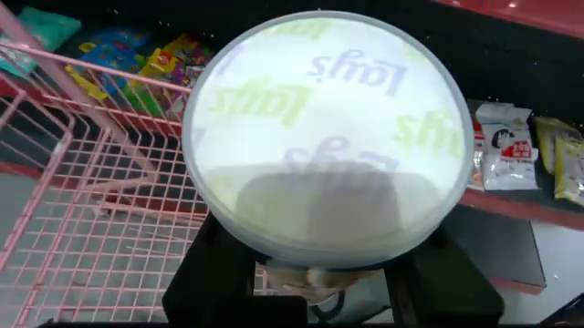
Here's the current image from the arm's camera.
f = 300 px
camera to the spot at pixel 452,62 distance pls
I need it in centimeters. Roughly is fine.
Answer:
73 centimeters
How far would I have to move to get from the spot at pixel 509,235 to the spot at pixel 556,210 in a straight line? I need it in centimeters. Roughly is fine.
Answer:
45 centimeters
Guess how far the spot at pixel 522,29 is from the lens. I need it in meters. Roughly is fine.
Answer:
0.65 meters
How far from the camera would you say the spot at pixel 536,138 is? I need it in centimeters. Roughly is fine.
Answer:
79 centimeters
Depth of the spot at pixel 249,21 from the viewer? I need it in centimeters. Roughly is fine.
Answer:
71 centimeters
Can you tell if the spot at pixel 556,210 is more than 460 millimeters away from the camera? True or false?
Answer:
True
